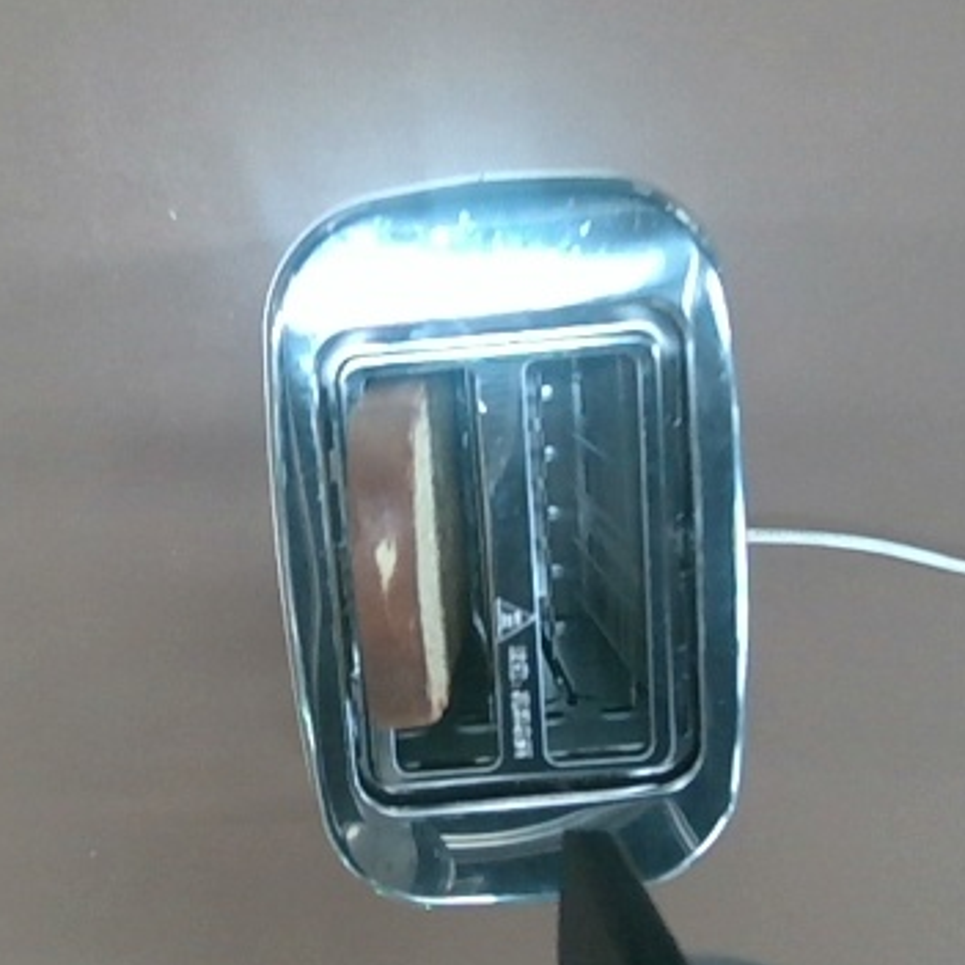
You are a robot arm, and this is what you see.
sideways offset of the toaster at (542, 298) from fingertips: Right 8.1 centimetres.
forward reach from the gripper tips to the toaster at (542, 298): 18.6 centimetres.
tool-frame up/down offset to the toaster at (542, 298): Up 9.2 centimetres.
